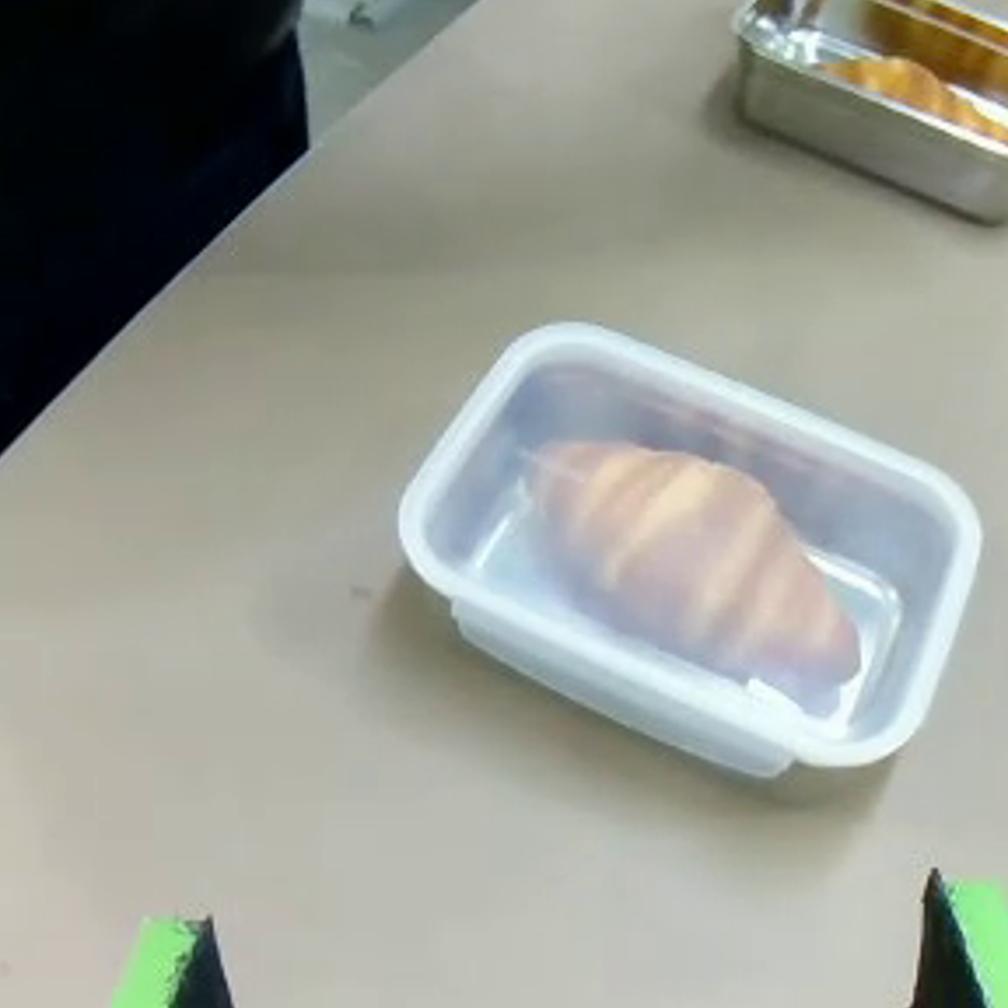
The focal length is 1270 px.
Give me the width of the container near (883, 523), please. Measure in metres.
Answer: approximately 0.133 metres
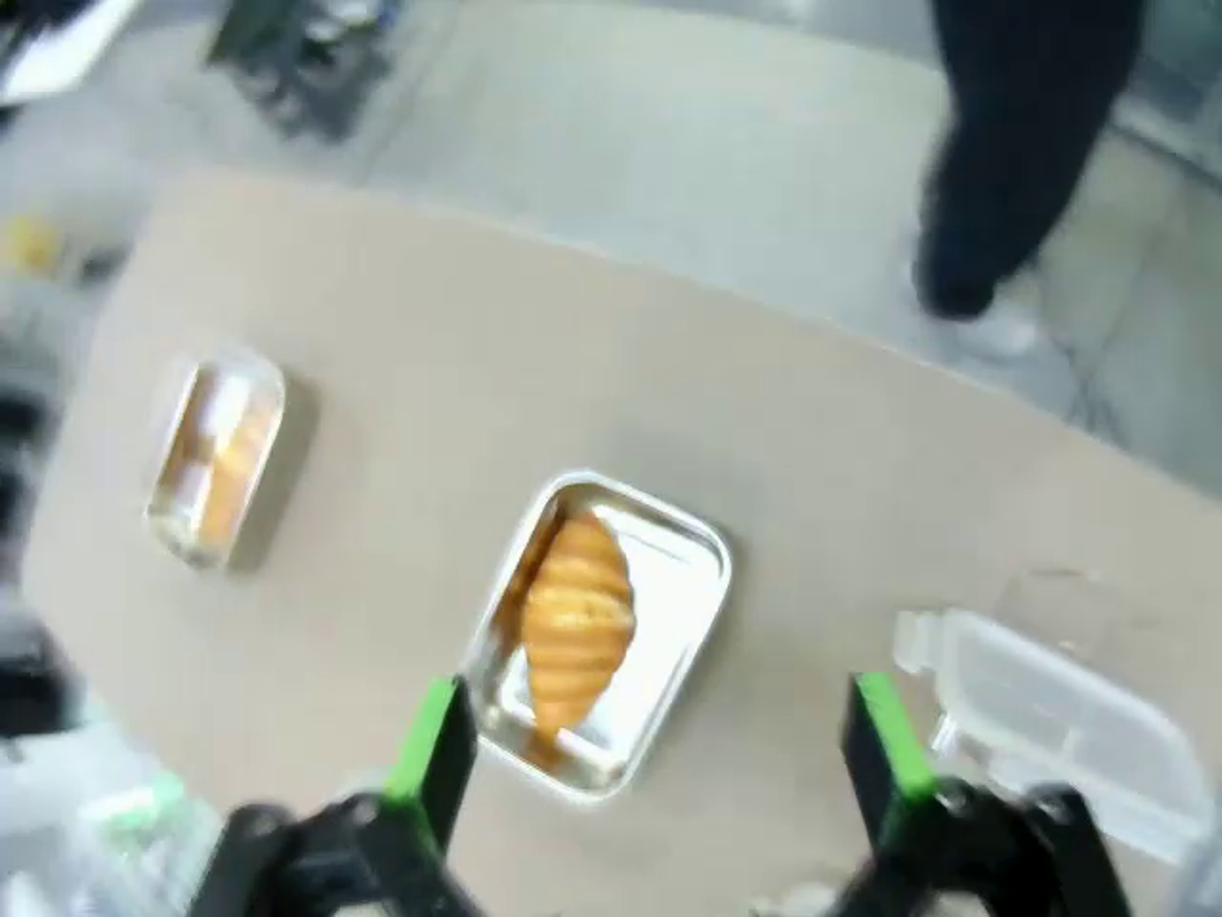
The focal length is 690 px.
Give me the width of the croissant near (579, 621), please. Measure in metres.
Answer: approximately 0.069 metres
